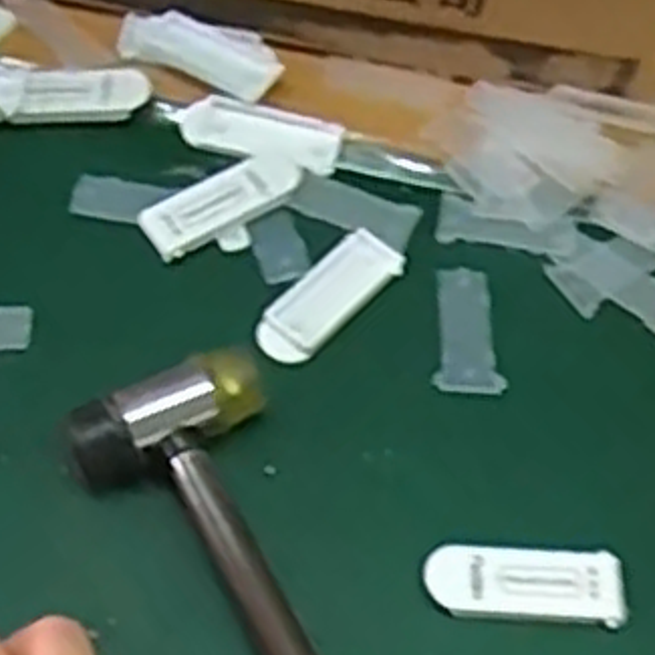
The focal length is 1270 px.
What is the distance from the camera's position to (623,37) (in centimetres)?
44.5

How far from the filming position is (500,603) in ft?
1.212

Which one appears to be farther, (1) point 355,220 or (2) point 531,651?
(1) point 355,220

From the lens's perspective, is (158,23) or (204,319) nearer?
(204,319)

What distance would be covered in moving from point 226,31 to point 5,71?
84mm

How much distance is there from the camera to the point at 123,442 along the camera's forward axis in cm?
37.3

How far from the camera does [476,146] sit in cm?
45.4

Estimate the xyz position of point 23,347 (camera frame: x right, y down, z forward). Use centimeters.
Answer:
(-9.8, 0.6, 40.8)

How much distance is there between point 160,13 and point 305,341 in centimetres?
14.8

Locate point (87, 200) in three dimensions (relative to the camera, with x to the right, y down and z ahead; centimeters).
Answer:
(-8.3, -4.4, 43.9)

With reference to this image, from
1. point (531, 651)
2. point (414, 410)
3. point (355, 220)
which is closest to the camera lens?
point (531, 651)

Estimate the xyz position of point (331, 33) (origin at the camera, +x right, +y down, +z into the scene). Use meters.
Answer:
(0.002, -0.111, 0.473)

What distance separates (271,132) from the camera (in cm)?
46.2

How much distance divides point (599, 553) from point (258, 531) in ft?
0.335

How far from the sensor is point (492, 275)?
43.8 cm

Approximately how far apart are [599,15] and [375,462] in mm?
176

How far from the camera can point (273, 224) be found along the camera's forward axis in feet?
1.444

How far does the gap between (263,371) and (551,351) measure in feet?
0.324

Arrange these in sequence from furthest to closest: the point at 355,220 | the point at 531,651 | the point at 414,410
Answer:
the point at 355,220, the point at 414,410, the point at 531,651

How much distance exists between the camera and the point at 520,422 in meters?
0.407

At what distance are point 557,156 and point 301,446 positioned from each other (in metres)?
0.148

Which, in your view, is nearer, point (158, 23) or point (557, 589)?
point (557, 589)

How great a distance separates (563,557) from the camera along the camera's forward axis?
378 mm
